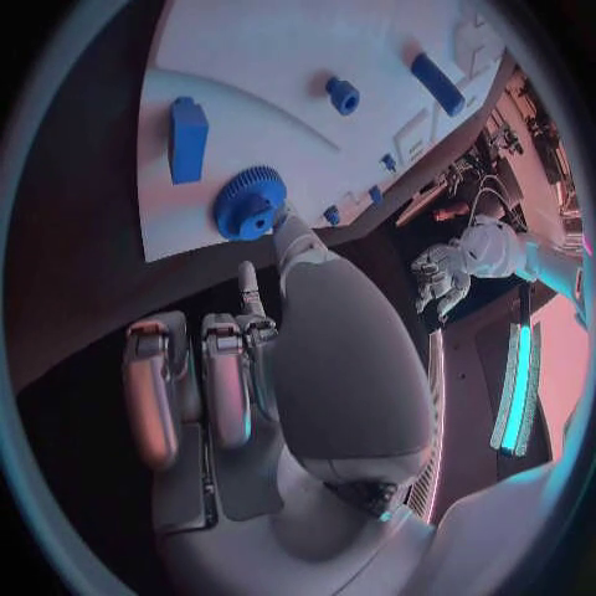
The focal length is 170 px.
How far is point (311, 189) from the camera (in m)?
0.166
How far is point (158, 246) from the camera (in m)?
0.102
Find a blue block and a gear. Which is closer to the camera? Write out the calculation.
Blue block: pixel (188, 138), depth ≈ 4.2 cm
Gear: pixel (251, 203), depth ≈ 11.1 cm
Compare the depths: 4.2 < 11.1
Closer to the camera: blue block
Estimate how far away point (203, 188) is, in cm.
9.0
